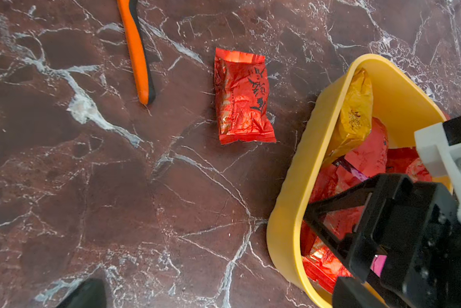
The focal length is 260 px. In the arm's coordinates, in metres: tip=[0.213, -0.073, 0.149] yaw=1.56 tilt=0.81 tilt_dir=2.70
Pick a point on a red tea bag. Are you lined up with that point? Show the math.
Red tea bag: at (240, 75)
Where the gripper would land, going straight down: (152, 244)
Error right in the picture ≈ 0.071 m
Error up in the picture ≈ 0.147 m
Picture right, in the arm's axes = (cos(yaw), sin(yaw)) = (cos(1.56), sin(1.56)) = (0.011, 1.000)
Picture up, in the arm's axes = (-sin(yaw), cos(yaw)) = (-1.000, 0.011)
Move = error right × picture right + error up × picture up = 0.071 × (0.011, 1.000) + 0.147 × (-1.000, 0.011) = (-0.146, 0.073) m
Goal = tip + move = (0.213, -0.073) + (-0.146, 0.073) = (0.067, 0.000) m
Distance to move = √((-0.146)² + 0.073²) = 0.163 m
Lined up (within 0.02 m)? 0.163 ≥ 0.02, so no
